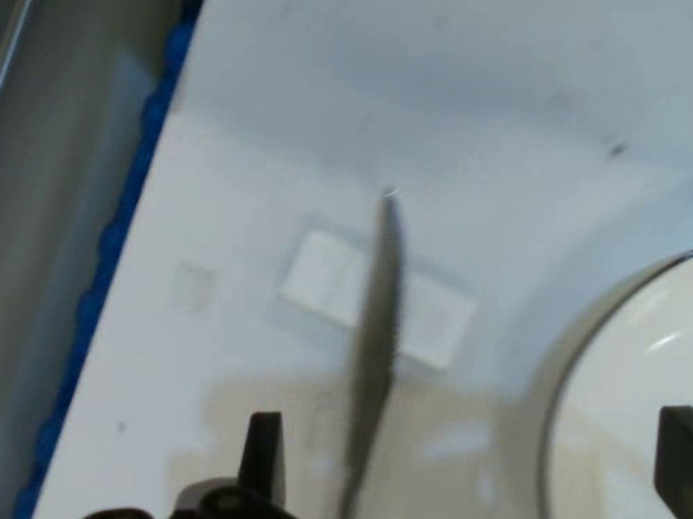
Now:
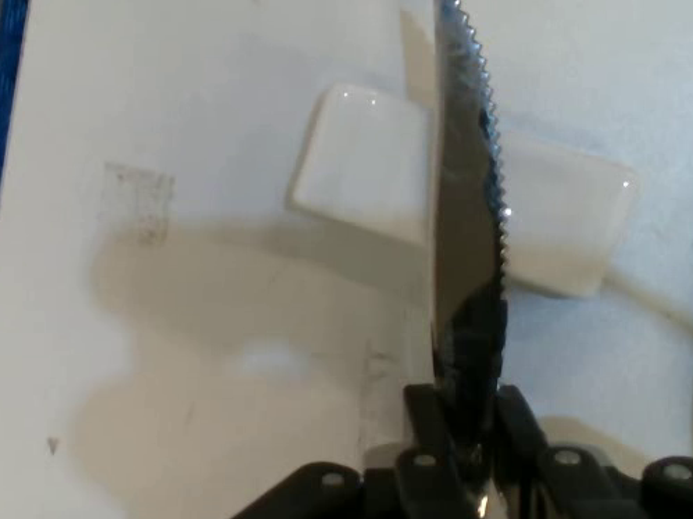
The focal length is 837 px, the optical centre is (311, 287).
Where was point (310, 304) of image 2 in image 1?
[288, 357]
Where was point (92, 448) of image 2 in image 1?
[146, 432]
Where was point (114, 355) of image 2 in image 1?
[168, 375]
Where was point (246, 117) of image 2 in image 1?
[265, 243]
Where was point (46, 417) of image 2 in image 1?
[122, 408]
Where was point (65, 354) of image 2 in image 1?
[140, 371]
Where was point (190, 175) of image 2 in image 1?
[229, 272]
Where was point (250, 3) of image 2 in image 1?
[276, 180]
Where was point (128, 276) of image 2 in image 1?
[184, 328]
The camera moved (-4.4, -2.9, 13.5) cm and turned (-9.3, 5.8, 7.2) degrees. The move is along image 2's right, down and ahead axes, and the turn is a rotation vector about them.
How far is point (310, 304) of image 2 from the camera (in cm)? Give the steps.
Match in image 1: (288, 357)
Lens distortion: small
Without the rotation = (288, 357) rotated by (9.3, -5.8, -7.2) degrees = (203, 229)
Parallax in x = 203 - 310 = -107 px
Pixels from centre = 203 - 311 = -108 px
Depth = (focal length * move right - pixels from centre * move ahead) / parallax = (837 * (-4.4) - (-108) * 13.5) / (-107) = (-3682.8 - (-1458)) / (-107) = -2224.8 / (-107) = 20.8 cm
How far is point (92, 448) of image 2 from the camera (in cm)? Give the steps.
Match in image 1: (146, 432)
Lens distortion: small
Without the rotation = (146, 432) rotated by (9.3, -5.8, -7.2) degrees = (71, 322)
Parallax in y = 322 - 448 = -126 px
Pixels from centre = 322 - 287 = 35 px
Depth = (focal length * move down - pixels from centre * move ahead) / parallax = (837 * (-2.9) - 35 * 13.5) / (-126) = (-2427.3 - 472.5) / (-126) = -2899.8 / (-126) = 23.0 cm
